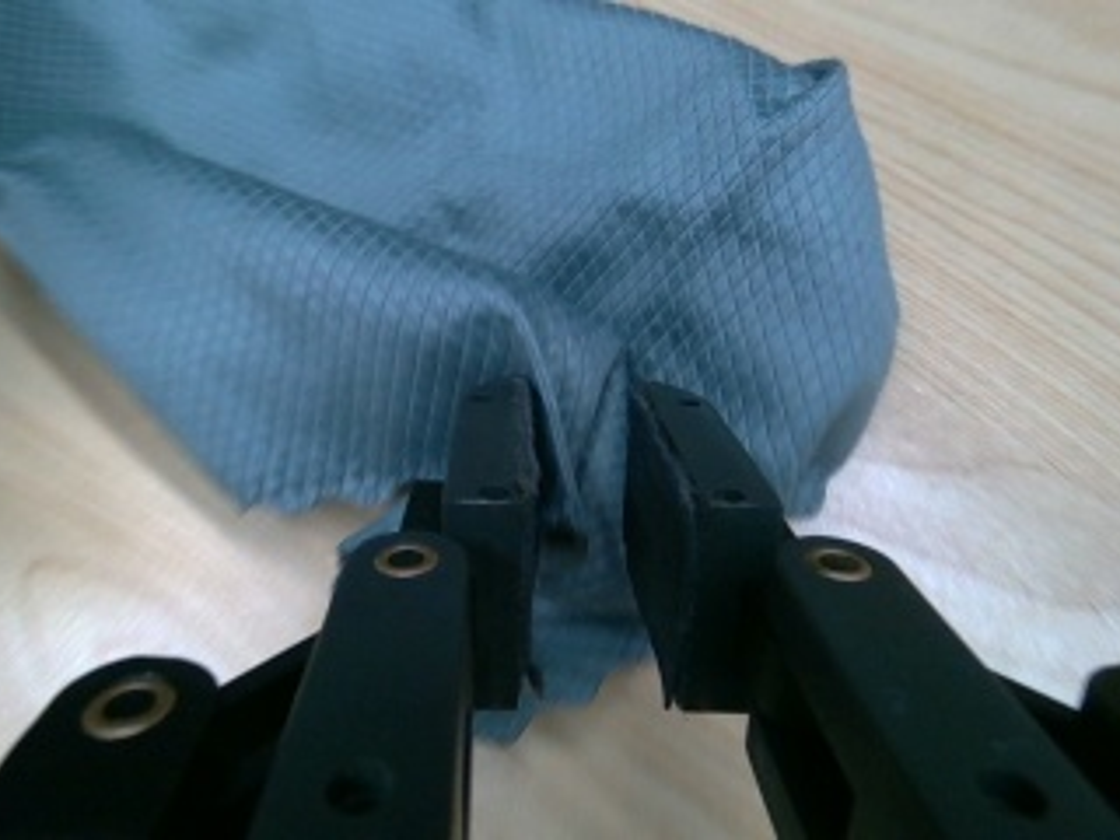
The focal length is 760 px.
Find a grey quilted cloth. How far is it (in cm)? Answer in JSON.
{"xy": [344, 148], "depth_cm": 16.1}
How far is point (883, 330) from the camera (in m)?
0.12
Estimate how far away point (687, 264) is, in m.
0.12
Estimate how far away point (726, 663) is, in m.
0.08
